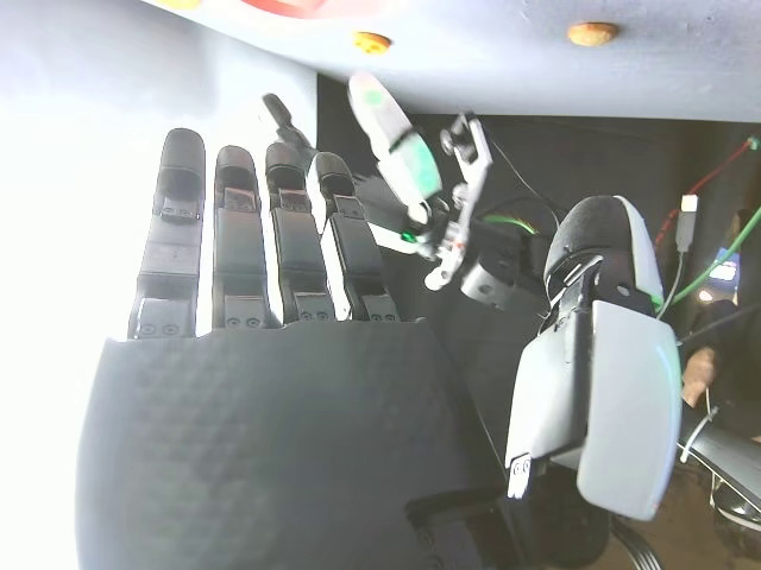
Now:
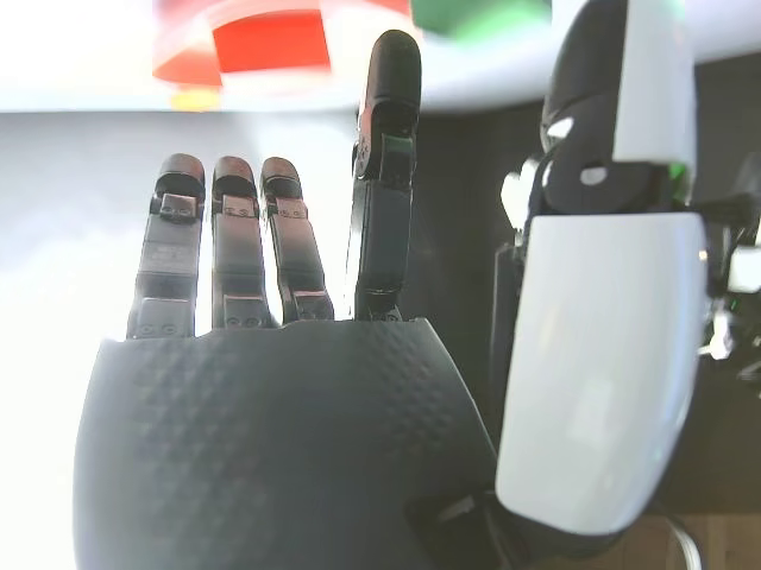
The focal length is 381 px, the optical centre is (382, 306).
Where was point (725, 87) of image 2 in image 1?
[623, 143]
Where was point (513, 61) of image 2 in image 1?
[466, 60]
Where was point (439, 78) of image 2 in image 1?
[401, 57]
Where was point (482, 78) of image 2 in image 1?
[437, 71]
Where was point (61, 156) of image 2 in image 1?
out of view
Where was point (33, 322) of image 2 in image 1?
out of view
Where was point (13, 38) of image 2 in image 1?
out of view
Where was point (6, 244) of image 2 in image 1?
out of view
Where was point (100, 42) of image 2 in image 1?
out of view
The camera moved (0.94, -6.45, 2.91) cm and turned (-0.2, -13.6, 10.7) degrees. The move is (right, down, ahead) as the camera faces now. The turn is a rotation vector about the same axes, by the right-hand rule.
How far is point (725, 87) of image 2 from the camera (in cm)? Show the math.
In image 1: (623, 143)
Lens distortion: too large to triangulate
Depth by eye ≈ 54.0 cm
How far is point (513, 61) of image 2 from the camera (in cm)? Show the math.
In image 1: (466, 60)
Lens distortion: too large to triangulate
Depth by eye ≈ 39.3 cm
